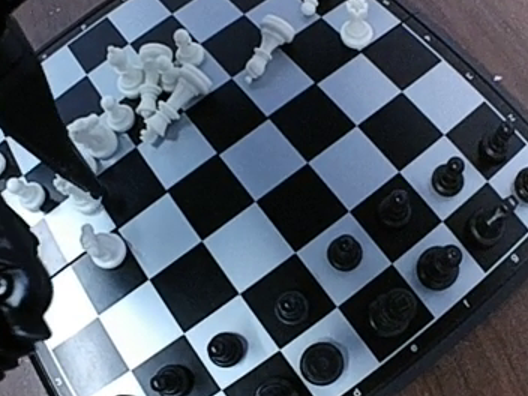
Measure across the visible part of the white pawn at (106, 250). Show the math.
Actual span ≈ 2.4 cm
Edge pixels: (79, 240), (124, 257)
Span in pixels = √((124 - 79)² + (257 - 240)²) = 48 px
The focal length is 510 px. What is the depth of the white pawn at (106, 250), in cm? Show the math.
Depth = focal length · actual span / span in pixels = 510 · 2.4 / 48 = 25.5 cm
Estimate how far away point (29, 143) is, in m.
0.161
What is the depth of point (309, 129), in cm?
24.9
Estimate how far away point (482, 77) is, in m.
0.235
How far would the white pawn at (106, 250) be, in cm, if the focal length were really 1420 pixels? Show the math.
Depth = focal length · actual span / span in pixels = 1420 · 2.4 / 48 = 71.0 cm
